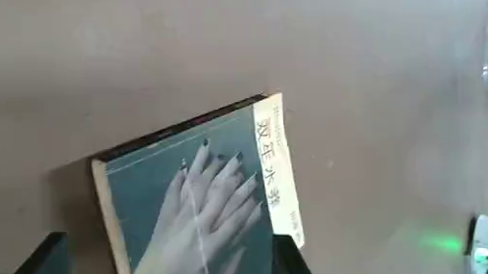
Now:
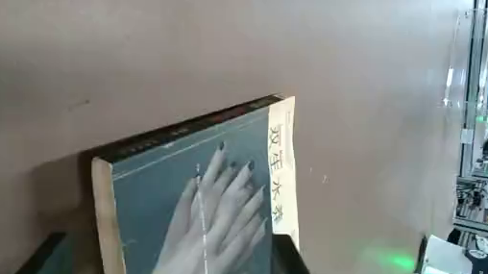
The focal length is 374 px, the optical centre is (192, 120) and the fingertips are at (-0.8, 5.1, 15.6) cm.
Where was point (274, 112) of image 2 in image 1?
[259, 109]
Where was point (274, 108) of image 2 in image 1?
[258, 105]
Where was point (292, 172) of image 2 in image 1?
[287, 160]
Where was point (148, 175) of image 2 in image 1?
[137, 169]
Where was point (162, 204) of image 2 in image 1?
[153, 191]
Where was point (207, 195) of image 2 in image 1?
[195, 183]
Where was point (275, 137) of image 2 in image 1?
[263, 130]
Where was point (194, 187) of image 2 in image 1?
[182, 177]
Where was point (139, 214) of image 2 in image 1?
[134, 200]
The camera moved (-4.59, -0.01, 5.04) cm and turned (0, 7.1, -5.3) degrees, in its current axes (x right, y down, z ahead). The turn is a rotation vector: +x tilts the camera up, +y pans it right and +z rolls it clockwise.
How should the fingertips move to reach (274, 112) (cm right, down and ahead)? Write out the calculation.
Match in image 1: (259, 109)
Lens distortion: small
Without the rotation = (259, 109) rotated by (0, -7.1, 5.3) degrees = (213, 113)
Parallax in x = 213 - 274 = -61 px
Pixels from centre = 213 - 192 = 21 px
Depth = (focal length * move right - pixels from centre * move ahead) / parallax = (374 * (-4.59) - 21 * 5.04) / (-61) = (-1716.66 - 105.84) / (-61) = -1822.5 / (-61) = 29.9 cm
Right of the camera = (x - centre x) * depth / focal length = (274 - 192) * 29.9 / 374 = 6.6 cm
Down from the camera = (y - centre y) * depth / focal length = (112 - 120) * 29.9 / 374 = -0.6 cm
Offset = (right, down, depth) - fingertips = (6.6, -0.6, 29.9) - (-0.8, 5.1, 15.6) = (7.4, -5.7, 14.3) cm
If I closed now, would that point be between the fingertips? no
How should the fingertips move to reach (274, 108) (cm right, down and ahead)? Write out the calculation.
Match in image 1: (258, 105)
Lens distortion: small
Without the rotation = (258, 105) rotated by (0, -7.1, 5.3) degrees = (212, 109)
Parallax in x = 212 - 274 = -62 px
Pixels from centre = 212 - 192 = 20 px
Depth = (focal length * move right - pixels from centre * move ahead) / parallax = (374 * (-4.59) - 20 * 5.04) / (-62) = (-1716.66 - 100.8) / (-62) = -1817.46 / (-62) = 29.3 cm
Right of the camera = (x - centre x) * depth / focal length = (274 - 192) * 29.3 / 374 = 6.4 cm
Down from the camera = (y - centre y) * depth / focal length = (108 - 120) * 29.3 / 374 = -0.9 cm
Offset = (right, down, depth) - fingertips = (6.4, -0.9, 29.3) - (-0.8, 5.1, 15.6) = (7.2, -6.0, 13.7) cm
If I closed now, would that point be between the fingertips? no
